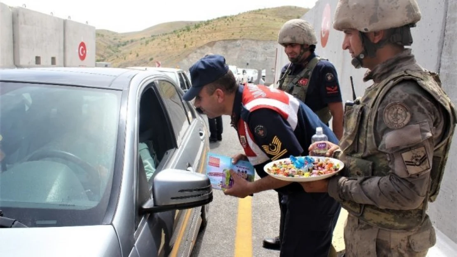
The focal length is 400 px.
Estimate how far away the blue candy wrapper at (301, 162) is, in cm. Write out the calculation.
Edge pixels: (290, 160), (314, 161)
True size ≈ 11.6 cm
Apparent size = √((314 − 290)² + (161 − 160)²) = 24 px
Distance from the camera = focal length × true size ÷ apparent size = 400 × 11.6 ÷ 24 = 193.3 cm
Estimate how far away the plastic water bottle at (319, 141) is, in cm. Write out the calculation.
Edge pixels: (319, 127), (319, 156)
True size ≈ 14.5 cm
Apparent size = 156 − 127 = 29 px
Distance from the camera = focal length × true size ÷ apparent size = 400 × 14.5 ÷ 29 = 200.0 cm
